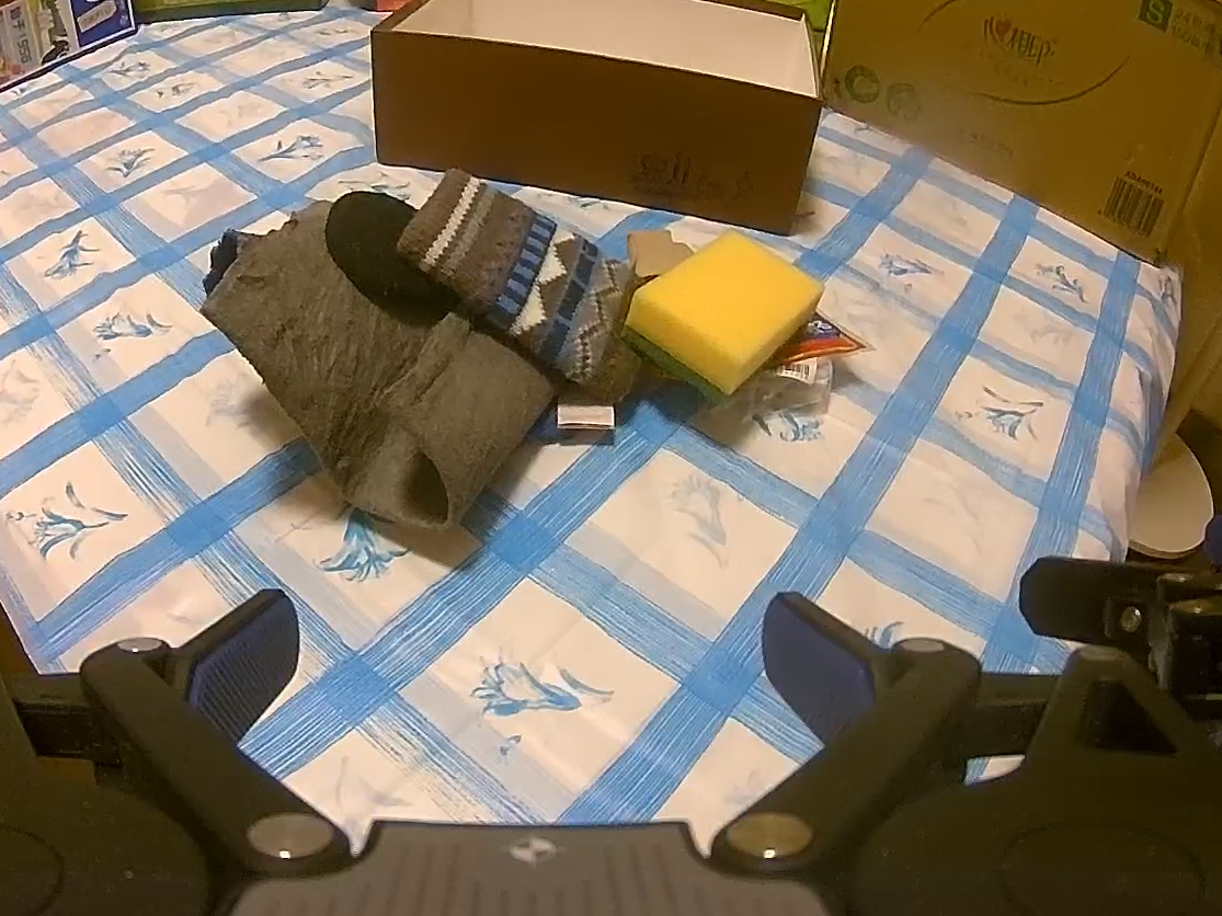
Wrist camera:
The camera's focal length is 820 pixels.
> If the gripper drifted off the yellow sponge and ended up over the patterned grey-and-blue sock at (524, 283), which way did it drift, left or right?
(A) right
(B) left
(B) left
> Numbering the items starting from the image's left edge, which gets number 1, the patterned grey-and-blue sock at (524, 283) or the yellow sponge?
(A) the yellow sponge
(B) the patterned grey-and-blue sock
(B) the patterned grey-and-blue sock
